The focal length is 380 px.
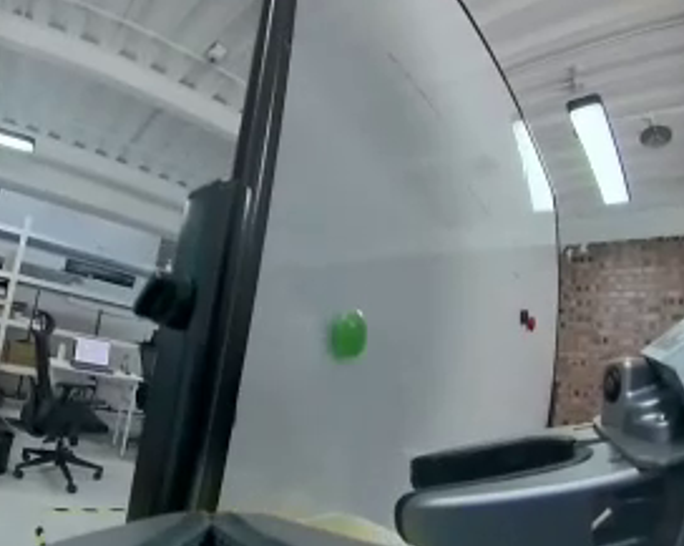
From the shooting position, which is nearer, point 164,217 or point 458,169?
point 458,169

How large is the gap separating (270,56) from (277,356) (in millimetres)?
184

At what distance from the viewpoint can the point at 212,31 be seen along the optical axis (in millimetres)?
2110

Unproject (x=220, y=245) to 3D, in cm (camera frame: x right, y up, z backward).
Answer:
(-5.4, 1.3, -16.7)

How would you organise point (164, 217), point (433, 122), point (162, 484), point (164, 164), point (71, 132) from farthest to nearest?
point (164, 217) → point (164, 164) → point (71, 132) → point (433, 122) → point (162, 484)

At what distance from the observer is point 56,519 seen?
142.4cm

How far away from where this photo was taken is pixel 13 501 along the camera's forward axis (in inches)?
54.34

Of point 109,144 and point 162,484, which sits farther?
point 109,144

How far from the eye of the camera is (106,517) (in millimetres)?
1684

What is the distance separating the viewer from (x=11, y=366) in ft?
7.951

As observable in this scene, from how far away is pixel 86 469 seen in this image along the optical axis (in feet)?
7.271

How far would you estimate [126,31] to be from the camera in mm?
1998

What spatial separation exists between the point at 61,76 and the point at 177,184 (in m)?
1.967

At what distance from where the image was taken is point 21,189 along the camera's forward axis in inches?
121.26

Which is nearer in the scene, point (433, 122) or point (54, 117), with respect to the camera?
point (433, 122)

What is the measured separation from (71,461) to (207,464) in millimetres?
2965

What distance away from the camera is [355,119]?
29.4 centimetres

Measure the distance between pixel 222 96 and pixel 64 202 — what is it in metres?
2.335

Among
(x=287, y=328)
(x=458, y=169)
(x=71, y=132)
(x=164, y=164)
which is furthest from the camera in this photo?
(x=164, y=164)

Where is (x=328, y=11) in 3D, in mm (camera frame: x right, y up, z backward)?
(1, 209, -286)

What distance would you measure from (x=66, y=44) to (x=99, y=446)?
11.067ft

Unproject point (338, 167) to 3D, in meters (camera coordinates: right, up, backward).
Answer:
(-0.001, 0.073, -0.267)

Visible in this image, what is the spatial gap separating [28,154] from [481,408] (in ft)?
14.680
